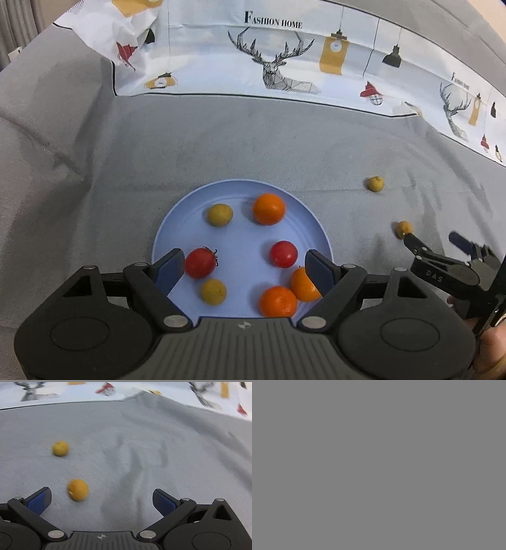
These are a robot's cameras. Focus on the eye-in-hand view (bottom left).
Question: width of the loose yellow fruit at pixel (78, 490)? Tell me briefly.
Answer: Edge to edge, the loose yellow fruit at pixel (78, 490) spans 26 mm.

